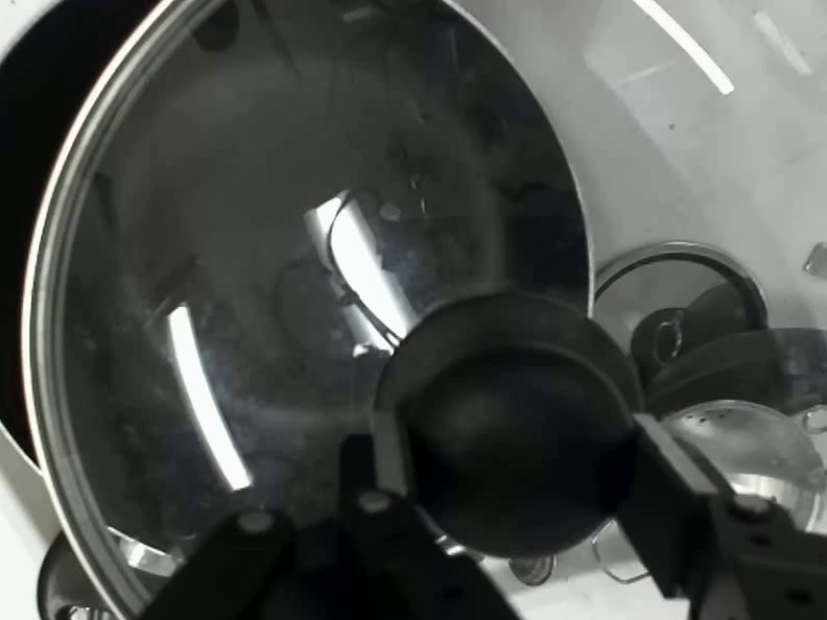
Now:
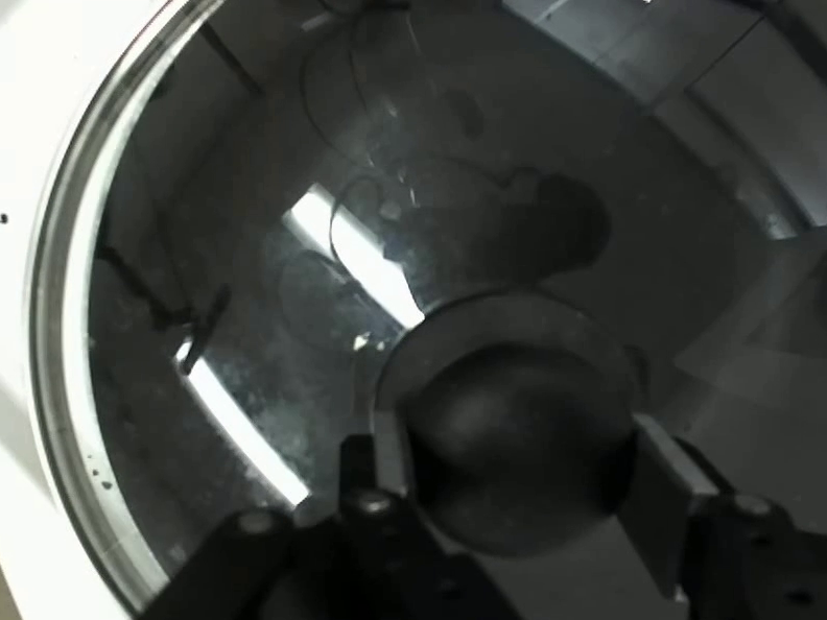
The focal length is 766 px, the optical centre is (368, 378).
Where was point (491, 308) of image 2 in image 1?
moved
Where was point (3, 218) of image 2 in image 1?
out of view
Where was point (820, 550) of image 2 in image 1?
on the gripper
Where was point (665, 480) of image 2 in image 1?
on the gripper
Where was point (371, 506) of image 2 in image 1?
on the gripper
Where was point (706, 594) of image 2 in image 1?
on the gripper
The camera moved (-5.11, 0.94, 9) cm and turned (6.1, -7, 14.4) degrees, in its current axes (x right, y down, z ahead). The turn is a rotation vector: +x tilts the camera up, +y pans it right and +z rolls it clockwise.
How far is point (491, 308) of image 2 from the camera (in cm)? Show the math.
Match in image 1: it moved, so can't triangulate
Depth by eye ≈ 17.5 cm
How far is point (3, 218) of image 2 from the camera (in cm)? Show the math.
Match in image 1: out of view, so can't triangulate
Depth by eye ≈ 34.4 cm
